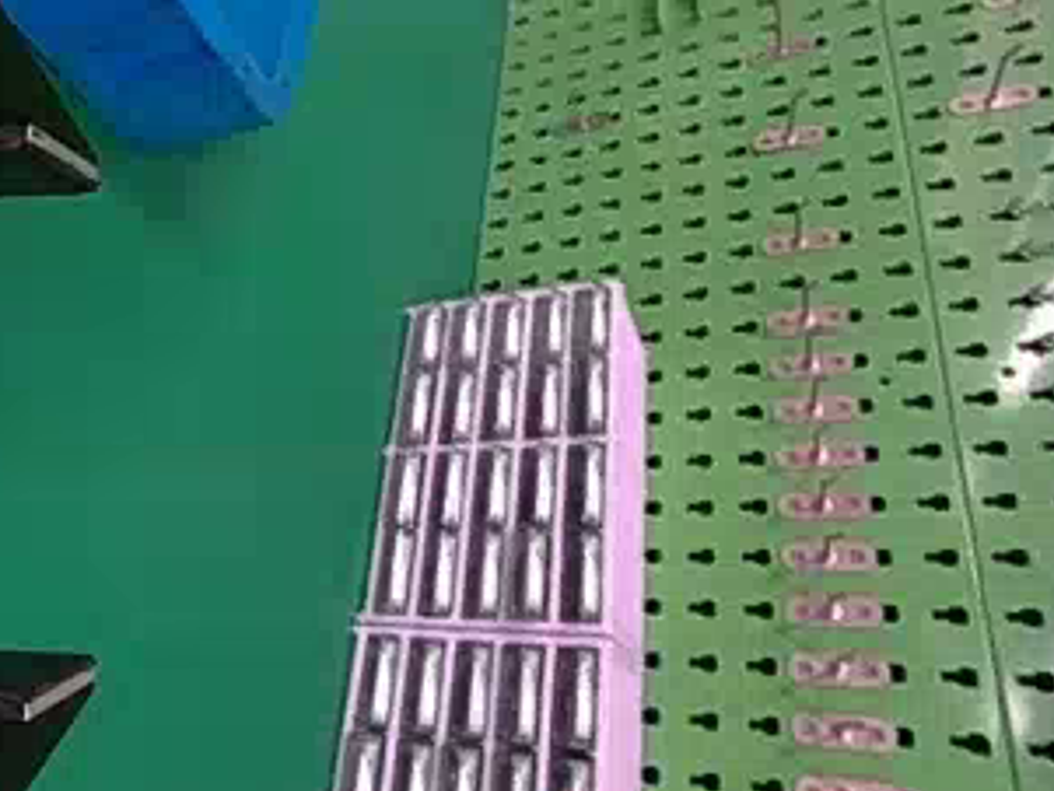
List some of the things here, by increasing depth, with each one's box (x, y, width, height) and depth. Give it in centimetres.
1. metal pegboard hook: [777, 469, 98, 53], 70.6 cm
2. metal pegboard hook: [777, 420, 95, 49], 72.7 cm
3. metal pegboard hook: [770, 326, 88, 56], 76.5 cm
4. metal pegboard hook: [767, 276, 84, 64], 77.8 cm
5. metal pegboard hook: [949, 42, 91, 74], 80.5 cm
6. metal pegboard hook: [763, 200, 77, 56], 82.9 cm
7. metal pegboard hook: [753, 88, 73, 66], 89.1 cm
8. metal pegboard hook: [550, 88, 70, 52], 103.8 cm

